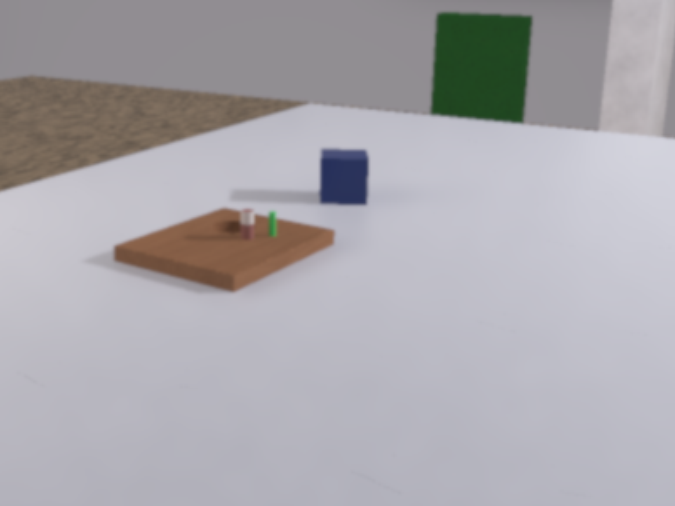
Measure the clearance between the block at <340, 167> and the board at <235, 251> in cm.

10.7

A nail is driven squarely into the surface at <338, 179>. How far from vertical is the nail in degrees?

90

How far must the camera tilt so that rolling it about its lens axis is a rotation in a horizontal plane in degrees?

72

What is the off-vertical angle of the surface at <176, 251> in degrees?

89

